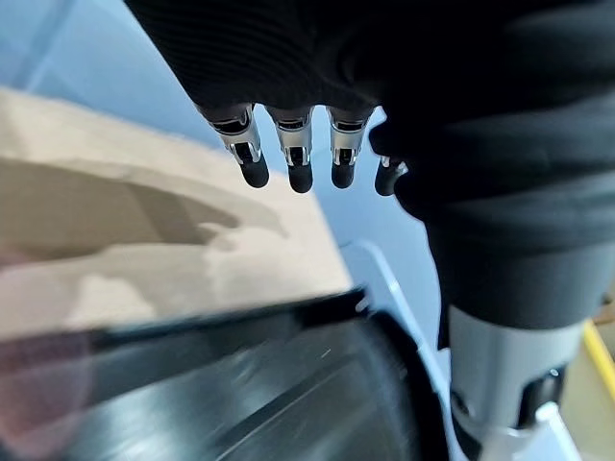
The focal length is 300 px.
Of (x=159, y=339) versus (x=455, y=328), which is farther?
(x=159, y=339)

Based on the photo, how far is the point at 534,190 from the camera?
0.049 meters

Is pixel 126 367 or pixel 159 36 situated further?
pixel 126 367

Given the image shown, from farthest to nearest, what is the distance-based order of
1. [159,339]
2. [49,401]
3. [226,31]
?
[159,339] → [49,401] → [226,31]

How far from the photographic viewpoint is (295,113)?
0.120m

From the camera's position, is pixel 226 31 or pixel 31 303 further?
pixel 31 303

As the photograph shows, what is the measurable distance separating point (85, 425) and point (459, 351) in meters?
0.102

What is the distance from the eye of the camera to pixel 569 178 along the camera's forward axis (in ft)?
0.154

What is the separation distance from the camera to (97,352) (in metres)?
0.100

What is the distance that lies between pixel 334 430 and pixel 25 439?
0.330 feet

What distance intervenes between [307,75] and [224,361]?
0.338ft

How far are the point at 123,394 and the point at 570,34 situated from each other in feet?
0.431

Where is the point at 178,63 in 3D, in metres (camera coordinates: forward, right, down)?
(0.072, -0.032, -0.044)

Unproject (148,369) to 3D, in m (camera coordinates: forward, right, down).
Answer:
(0.103, -0.056, 0.041)

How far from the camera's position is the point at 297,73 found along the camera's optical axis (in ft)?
0.225

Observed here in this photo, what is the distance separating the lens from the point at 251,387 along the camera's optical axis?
11.8cm

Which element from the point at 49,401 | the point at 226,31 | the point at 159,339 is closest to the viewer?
the point at 226,31

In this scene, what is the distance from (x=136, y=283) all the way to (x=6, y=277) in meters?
0.042

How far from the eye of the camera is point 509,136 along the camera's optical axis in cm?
4.7

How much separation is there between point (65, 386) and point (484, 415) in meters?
0.115

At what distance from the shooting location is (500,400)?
0.067 metres

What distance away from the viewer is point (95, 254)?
0.131 m

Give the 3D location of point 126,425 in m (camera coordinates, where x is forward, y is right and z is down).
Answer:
(0.089, -0.055, 0.052)
